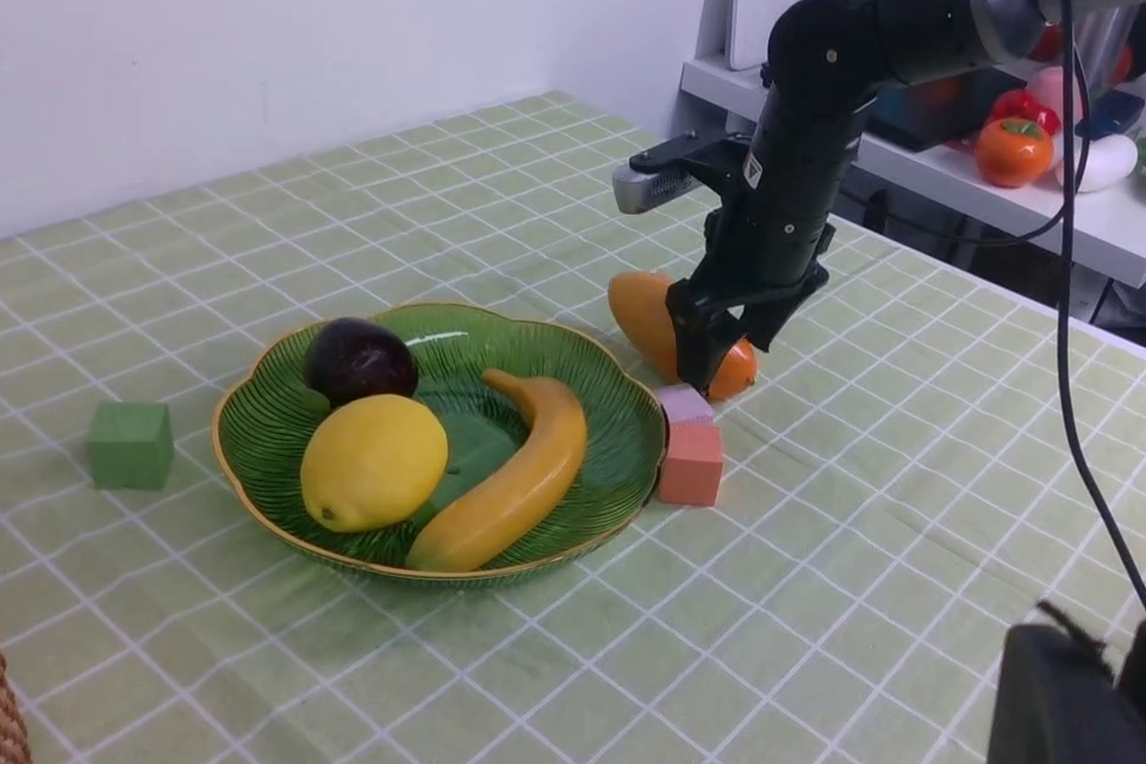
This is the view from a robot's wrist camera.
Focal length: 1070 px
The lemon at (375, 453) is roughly 7.6 cm across.
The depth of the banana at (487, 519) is 55.2 cm.
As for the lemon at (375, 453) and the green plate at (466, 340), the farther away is the green plate.
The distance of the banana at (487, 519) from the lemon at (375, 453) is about 6.6 cm.
